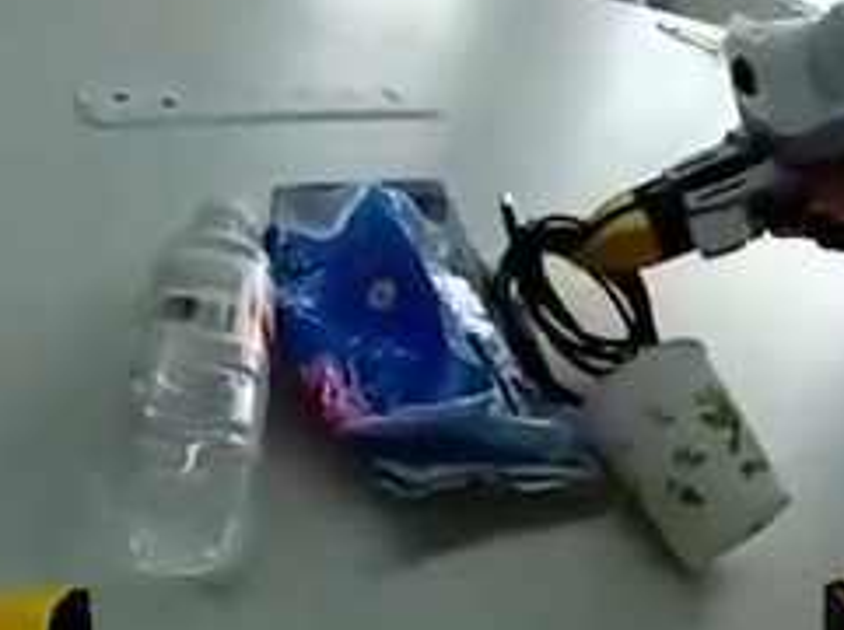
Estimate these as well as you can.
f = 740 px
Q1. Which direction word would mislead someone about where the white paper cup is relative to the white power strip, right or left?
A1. left

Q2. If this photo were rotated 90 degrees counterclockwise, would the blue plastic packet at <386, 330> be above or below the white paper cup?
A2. below

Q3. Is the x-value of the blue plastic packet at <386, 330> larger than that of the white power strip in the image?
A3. yes

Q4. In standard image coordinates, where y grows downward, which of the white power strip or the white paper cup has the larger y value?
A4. the white paper cup

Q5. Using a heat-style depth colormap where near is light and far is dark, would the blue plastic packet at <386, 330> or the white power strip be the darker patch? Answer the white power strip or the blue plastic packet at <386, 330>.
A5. the white power strip

